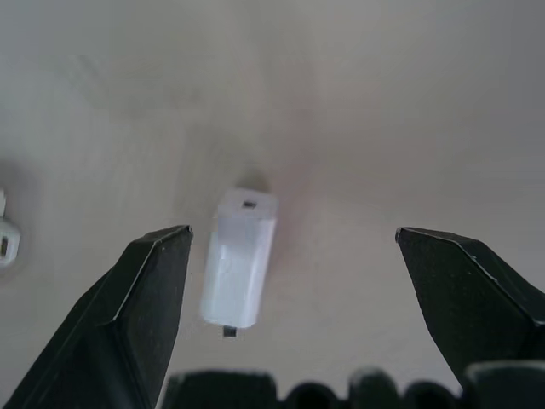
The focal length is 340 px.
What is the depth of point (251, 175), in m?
0.145
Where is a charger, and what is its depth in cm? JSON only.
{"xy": [239, 255], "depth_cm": 12.8}
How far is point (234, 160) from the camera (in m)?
0.144
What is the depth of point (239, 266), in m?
0.130
